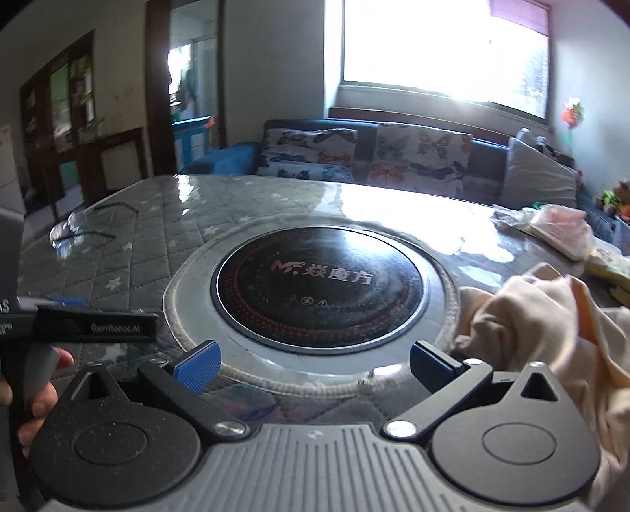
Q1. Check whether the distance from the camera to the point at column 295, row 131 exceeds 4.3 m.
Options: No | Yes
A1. No

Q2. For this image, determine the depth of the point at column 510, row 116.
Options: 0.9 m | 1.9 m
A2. 1.9 m

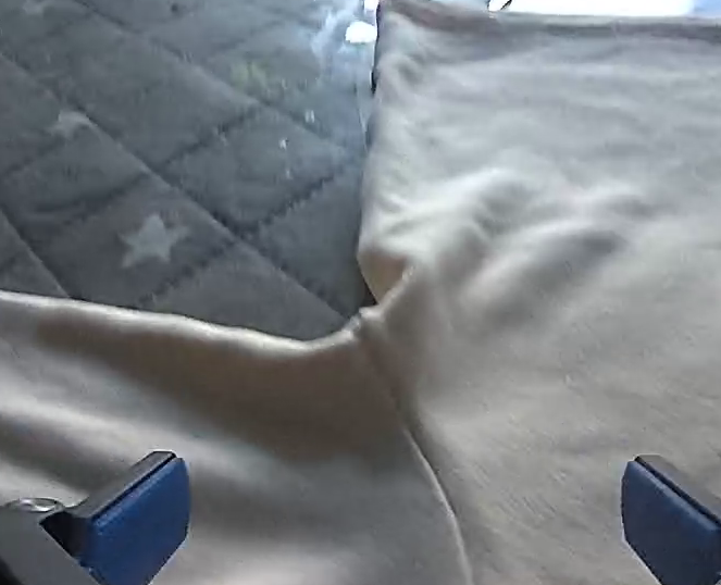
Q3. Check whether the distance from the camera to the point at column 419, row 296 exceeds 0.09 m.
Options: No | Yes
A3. Yes

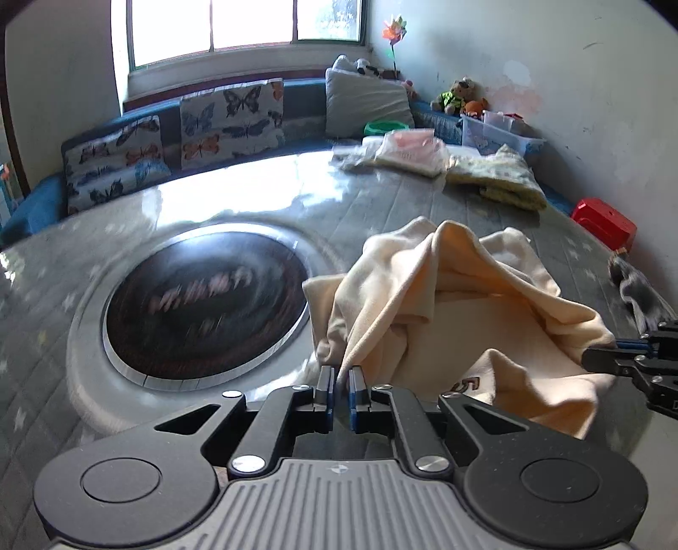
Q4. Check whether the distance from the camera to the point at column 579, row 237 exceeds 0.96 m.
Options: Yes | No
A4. No

